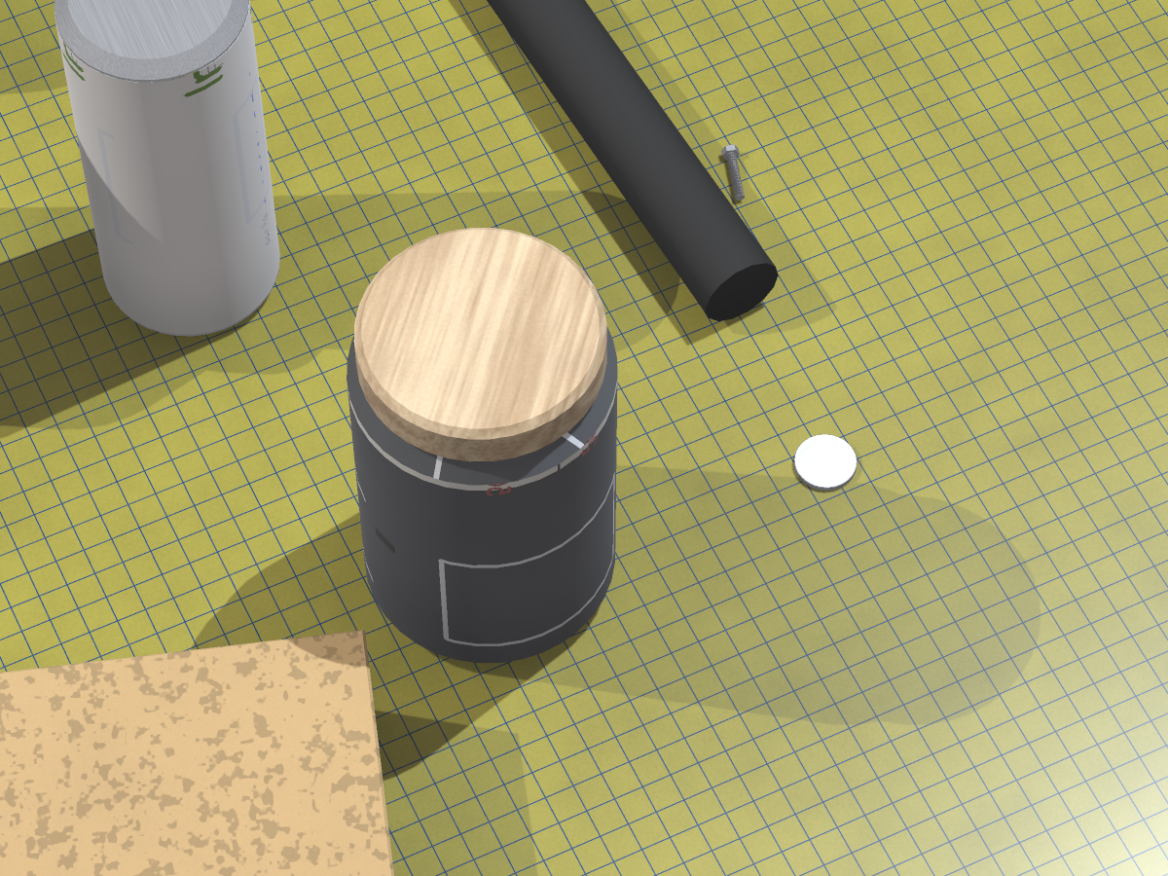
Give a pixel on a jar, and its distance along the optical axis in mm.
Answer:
(485, 444), 1006 mm

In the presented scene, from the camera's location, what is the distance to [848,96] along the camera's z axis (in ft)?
3.974

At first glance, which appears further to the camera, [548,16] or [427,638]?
[548,16]

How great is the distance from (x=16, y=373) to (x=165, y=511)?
2.63 inches

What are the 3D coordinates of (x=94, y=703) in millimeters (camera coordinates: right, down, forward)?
(-131, 71, 1047)

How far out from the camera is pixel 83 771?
1.036 meters

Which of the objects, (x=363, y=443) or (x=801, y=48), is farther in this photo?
(x=801, y=48)

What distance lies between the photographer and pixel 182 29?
1.057 m

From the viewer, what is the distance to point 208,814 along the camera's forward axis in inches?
40.54

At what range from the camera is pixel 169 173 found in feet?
3.575

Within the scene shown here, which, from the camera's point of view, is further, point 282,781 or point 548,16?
point 548,16

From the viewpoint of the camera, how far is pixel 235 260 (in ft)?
3.728

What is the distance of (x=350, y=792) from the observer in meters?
1.033

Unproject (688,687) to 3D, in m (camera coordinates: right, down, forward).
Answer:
(0.029, 0.070, 1.103)

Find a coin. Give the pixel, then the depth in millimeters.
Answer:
(825,462), 1139 millimeters

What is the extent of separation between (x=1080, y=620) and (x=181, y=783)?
263 mm

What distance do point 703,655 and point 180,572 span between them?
5.98 inches

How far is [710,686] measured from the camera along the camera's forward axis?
110.3 centimetres

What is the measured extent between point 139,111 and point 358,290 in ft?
0.423
